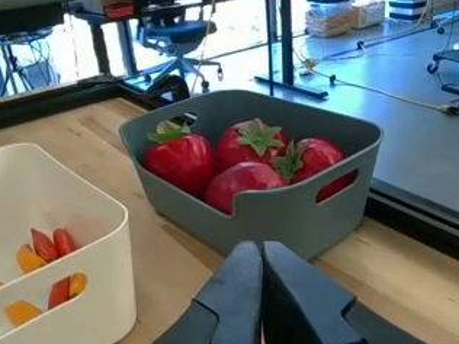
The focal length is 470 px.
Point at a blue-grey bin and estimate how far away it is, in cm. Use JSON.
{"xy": [279, 215], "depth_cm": 30.3}
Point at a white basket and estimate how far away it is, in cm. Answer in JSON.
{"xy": [37, 196], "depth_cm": 40.5}
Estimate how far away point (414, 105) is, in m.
3.13
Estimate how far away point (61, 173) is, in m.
0.35
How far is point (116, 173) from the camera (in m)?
0.52
